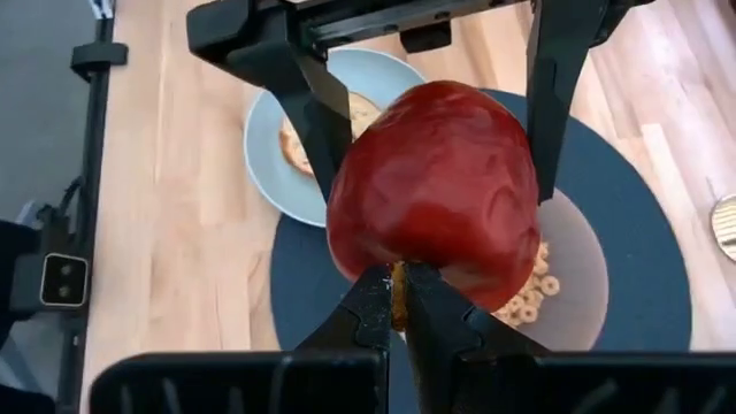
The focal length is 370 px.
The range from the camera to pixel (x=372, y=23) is 6.0 inches.
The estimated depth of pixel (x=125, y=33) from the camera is 16.9 inches.
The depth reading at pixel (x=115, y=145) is 15.4 inches.
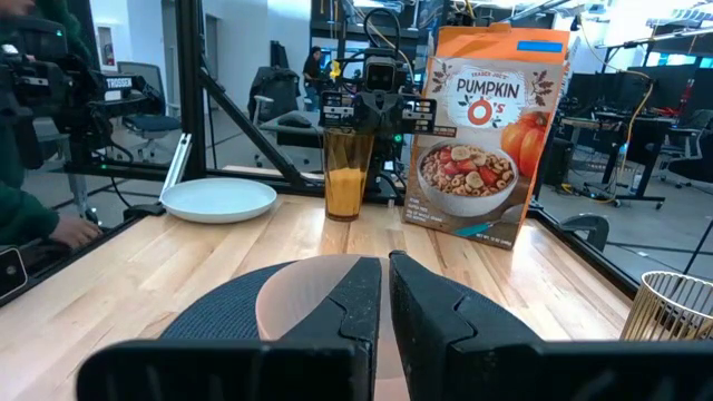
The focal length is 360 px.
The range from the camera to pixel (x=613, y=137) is 152.9 inches.
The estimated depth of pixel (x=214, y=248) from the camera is 20.0 inches.
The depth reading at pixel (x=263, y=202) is 25.7 inches.
